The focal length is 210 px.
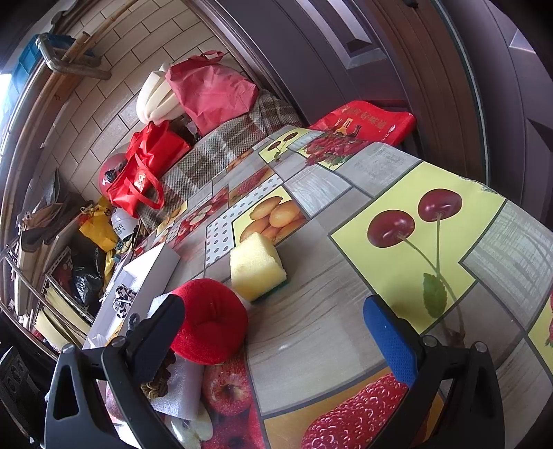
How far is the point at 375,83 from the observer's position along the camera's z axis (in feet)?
1.437

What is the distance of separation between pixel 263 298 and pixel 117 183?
2.836 ft

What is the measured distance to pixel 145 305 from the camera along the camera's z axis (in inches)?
10.64

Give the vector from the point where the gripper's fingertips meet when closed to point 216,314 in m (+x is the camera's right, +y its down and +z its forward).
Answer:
(-0.043, 0.021, 0.012)

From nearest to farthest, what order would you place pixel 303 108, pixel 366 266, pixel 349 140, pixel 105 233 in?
pixel 366 266, pixel 349 140, pixel 303 108, pixel 105 233

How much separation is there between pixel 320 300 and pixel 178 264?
0.957ft

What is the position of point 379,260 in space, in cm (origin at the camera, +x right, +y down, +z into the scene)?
(7.4, 1.9, 13.7)

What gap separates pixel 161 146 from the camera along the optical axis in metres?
0.659

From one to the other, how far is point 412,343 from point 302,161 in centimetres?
31.2

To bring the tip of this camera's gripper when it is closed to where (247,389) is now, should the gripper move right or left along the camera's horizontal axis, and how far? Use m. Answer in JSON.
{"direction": "left", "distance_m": 0.020}

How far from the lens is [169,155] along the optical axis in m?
0.688

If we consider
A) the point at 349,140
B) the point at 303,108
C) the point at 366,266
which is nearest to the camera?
the point at 366,266

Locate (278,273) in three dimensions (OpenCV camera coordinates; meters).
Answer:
(0.003, 0.032, 0.169)

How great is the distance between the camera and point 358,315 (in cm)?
11.9

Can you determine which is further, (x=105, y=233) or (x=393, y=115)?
(x=105, y=233)

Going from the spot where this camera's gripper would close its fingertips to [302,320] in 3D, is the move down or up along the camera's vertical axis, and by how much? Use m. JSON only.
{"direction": "down", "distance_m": 0.025}

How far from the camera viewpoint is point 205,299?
5.50 inches

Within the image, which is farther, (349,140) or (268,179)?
(268,179)

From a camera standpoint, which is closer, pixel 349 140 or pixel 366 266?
pixel 366 266

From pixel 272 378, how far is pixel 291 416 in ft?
0.105

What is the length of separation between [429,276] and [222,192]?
45.4cm

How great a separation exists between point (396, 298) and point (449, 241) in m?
0.054

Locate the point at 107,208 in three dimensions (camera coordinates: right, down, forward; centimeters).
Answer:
(-88.6, -13.6, 87.3)

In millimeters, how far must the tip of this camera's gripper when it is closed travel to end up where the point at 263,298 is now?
55

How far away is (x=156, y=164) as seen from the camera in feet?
2.172

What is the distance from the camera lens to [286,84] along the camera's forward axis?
598 millimetres

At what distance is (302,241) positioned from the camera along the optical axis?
203 mm
